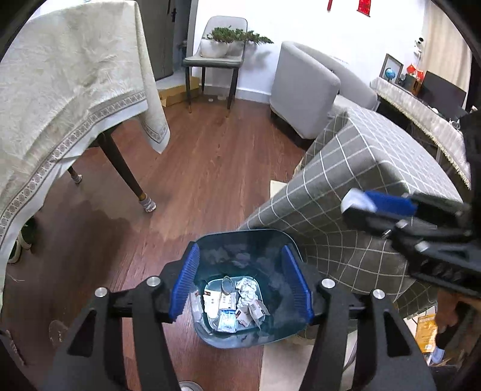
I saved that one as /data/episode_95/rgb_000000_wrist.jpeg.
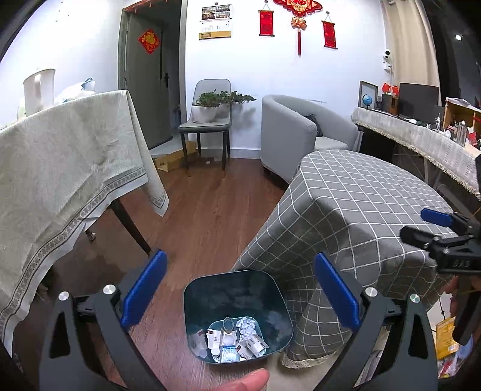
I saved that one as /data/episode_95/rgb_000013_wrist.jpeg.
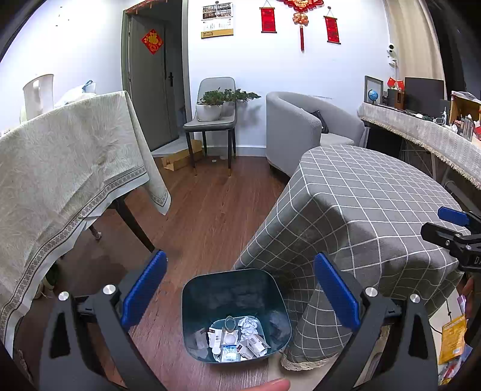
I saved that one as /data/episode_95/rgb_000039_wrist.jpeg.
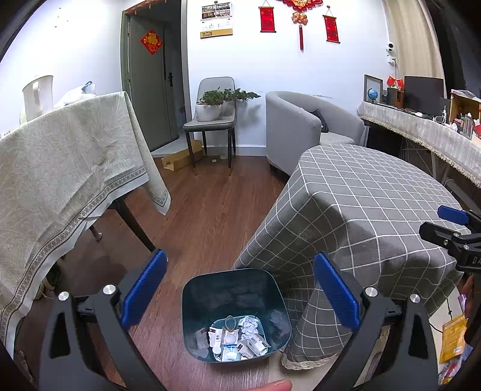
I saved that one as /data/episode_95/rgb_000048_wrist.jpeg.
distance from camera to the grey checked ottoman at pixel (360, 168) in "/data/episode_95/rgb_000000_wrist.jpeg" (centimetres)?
Along the camera's viewing axis, the grey checked ottoman at pixel (360, 168) in "/data/episode_95/rgb_000000_wrist.jpeg" is 21.7 cm out.
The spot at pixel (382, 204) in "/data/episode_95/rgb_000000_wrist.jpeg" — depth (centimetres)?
The spot at pixel (382, 204) in "/data/episode_95/rgb_000000_wrist.jpeg" has a depth from the camera of 12.9 cm.
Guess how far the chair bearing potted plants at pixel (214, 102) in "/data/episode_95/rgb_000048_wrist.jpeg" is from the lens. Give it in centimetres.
The z-distance from the camera to the chair bearing potted plants at pixel (214, 102) in "/data/episode_95/rgb_000048_wrist.jpeg" is 125.8 cm.
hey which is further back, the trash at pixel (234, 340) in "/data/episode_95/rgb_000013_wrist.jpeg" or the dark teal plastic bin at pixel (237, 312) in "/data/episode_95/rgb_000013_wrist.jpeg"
Of the trash at pixel (234, 340) in "/data/episode_95/rgb_000013_wrist.jpeg" and the dark teal plastic bin at pixel (237, 312) in "/data/episode_95/rgb_000013_wrist.jpeg", the one with the larger depth is the dark teal plastic bin.
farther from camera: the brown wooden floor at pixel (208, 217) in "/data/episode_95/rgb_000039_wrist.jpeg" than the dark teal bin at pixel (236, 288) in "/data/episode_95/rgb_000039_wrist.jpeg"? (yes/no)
yes
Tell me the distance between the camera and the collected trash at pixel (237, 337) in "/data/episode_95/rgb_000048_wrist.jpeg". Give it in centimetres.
The collected trash at pixel (237, 337) in "/data/episode_95/rgb_000048_wrist.jpeg" sits 48.1 cm from the camera.
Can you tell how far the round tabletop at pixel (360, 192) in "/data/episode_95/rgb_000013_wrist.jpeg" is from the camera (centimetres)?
The distance from the camera to the round tabletop at pixel (360, 192) in "/data/episode_95/rgb_000013_wrist.jpeg" is 30.1 cm.
